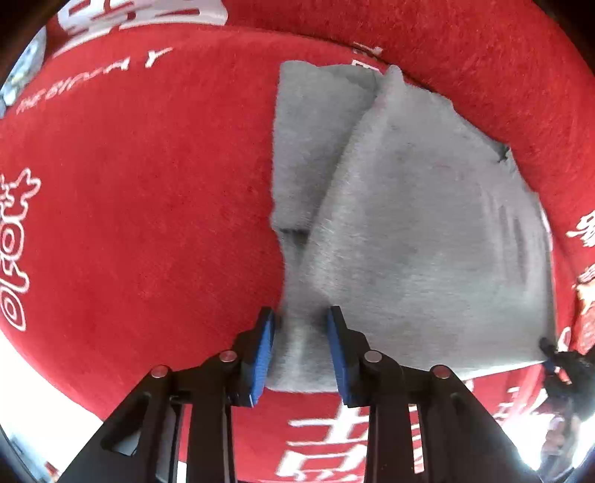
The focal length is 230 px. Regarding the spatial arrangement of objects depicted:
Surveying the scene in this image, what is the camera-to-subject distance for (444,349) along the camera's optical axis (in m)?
0.131

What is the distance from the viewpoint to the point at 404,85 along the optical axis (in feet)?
0.534

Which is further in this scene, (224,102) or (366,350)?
(224,102)

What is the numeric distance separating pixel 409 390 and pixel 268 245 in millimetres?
110

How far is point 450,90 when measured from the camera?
17.4 cm

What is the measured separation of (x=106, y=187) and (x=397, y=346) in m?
0.233

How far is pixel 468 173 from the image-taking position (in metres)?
0.159

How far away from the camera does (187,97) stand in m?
0.138

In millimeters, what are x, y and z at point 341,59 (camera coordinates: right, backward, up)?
(43, -174, 202)

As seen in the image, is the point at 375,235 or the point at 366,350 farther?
the point at 375,235

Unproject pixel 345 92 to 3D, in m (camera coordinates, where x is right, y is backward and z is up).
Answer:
(0.036, -0.149, 0.128)

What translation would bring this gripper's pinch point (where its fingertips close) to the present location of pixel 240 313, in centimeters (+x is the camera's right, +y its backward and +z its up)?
(-3.6, -0.3, -0.3)

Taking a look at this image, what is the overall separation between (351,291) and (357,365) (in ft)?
0.191

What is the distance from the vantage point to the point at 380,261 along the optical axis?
5.13 inches

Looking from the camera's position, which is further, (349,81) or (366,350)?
(349,81)

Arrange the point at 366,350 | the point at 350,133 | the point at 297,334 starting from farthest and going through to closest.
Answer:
the point at 350,133 > the point at 297,334 > the point at 366,350

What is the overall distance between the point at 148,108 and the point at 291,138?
4.91 inches

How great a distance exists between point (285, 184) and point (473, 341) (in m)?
0.185

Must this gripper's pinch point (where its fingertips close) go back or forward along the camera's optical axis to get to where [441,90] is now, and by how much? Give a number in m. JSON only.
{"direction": "forward", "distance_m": 0.051}

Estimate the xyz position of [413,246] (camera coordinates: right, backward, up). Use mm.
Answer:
(72, -133, 4)

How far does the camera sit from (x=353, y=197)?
13.0 centimetres

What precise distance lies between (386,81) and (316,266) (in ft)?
0.576

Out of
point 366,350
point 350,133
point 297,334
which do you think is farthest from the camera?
point 350,133

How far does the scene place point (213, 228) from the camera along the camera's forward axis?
0.136 meters

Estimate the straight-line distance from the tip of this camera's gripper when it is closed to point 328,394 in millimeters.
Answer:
67

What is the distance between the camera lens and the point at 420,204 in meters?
0.139

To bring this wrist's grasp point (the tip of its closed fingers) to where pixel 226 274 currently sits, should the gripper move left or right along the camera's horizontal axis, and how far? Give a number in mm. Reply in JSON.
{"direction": "left", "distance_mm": 45}
